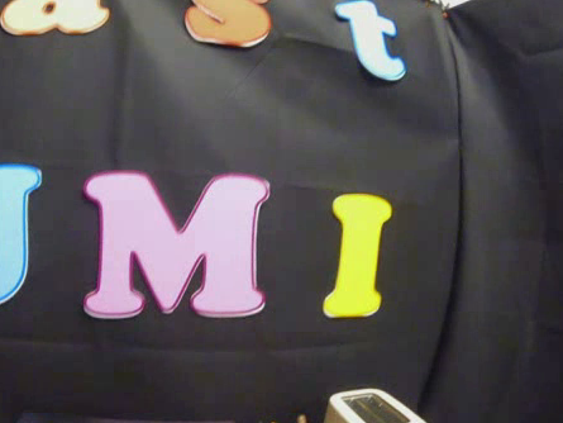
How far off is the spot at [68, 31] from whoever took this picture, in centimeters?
70 centimeters.

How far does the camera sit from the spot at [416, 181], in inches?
39 inches.

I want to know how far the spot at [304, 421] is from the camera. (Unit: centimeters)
81 centimeters.

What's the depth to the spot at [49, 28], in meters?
0.68 meters.

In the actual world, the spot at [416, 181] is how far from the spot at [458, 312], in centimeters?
42 centimeters.

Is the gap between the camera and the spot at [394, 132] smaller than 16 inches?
No.

